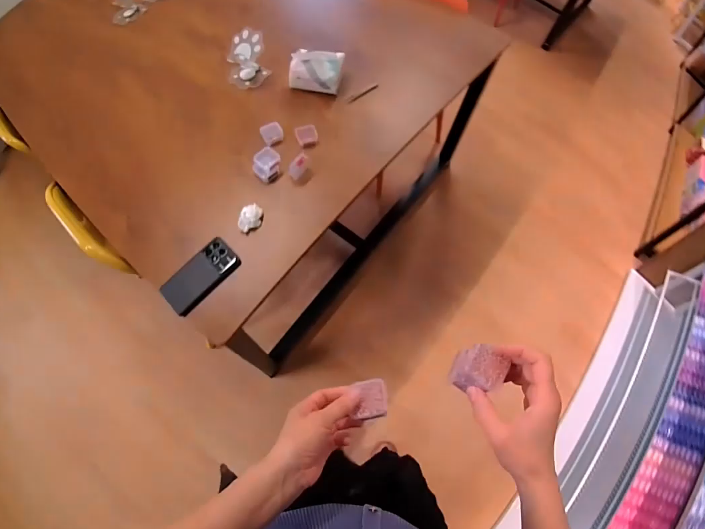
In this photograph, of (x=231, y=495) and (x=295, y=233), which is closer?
(x=231, y=495)

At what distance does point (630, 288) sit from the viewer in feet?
4.814

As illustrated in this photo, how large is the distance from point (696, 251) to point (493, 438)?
1.591m

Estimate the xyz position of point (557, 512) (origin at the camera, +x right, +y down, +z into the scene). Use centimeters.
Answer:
(20.2, 24.2, 31.2)

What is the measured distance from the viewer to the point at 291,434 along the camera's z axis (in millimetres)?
396

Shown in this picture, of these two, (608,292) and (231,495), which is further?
(608,292)

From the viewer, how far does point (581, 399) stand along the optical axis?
1.347 m

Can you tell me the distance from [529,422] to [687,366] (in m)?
1.027

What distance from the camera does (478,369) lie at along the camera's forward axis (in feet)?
1.249

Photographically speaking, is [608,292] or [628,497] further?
[608,292]

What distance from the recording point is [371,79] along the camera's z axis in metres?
0.954

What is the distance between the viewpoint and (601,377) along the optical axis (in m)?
1.375

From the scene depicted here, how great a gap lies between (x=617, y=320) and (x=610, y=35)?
6.887ft

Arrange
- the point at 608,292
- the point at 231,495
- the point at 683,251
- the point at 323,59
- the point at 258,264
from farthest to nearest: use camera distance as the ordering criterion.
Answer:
1. the point at 608,292
2. the point at 683,251
3. the point at 323,59
4. the point at 258,264
5. the point at 231,495

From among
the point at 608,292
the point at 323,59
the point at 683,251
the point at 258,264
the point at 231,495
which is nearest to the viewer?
the point at 231,495

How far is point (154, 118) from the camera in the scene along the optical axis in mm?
854

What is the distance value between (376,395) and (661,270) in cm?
156.4

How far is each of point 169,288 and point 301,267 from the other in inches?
33.56

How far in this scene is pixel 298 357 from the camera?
4.467 feet

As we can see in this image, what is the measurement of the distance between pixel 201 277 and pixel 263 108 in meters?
0.415

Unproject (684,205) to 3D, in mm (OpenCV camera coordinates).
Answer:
(1634, -327, 1521)

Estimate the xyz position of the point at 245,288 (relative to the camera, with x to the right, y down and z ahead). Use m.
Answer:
(-0.200, 0.044, 0.751)

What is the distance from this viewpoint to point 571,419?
4.289ft
